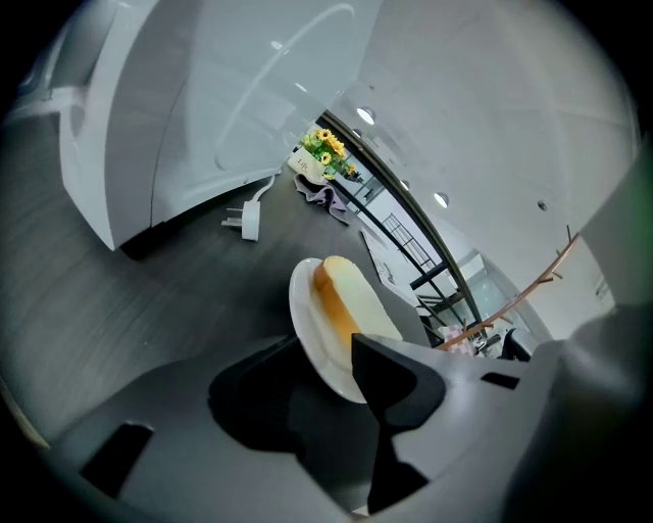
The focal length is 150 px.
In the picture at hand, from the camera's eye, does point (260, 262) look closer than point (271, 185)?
Yes

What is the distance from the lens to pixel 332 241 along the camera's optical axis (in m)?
0.298

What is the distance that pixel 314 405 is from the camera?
9.7cm

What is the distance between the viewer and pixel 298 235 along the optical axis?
223 mm

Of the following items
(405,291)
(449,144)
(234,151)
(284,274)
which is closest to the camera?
(234,151)

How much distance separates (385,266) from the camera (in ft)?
1.399

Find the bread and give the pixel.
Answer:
[352,306]

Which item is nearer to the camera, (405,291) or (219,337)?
(219,337)

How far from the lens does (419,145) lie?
10.311 ft

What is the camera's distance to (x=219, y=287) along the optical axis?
0.326 feet

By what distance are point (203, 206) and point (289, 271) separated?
4.47 inches

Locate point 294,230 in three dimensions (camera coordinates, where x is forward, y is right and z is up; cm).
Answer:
(22.5, -4.7, 4.7)

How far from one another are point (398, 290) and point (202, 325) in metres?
0.401

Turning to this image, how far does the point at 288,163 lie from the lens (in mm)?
459

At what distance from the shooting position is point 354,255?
1.091 ft

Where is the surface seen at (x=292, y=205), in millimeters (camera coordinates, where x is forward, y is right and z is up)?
(279, -64, 106)

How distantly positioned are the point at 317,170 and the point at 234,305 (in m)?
0.487

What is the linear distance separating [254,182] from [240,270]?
188 millimetres
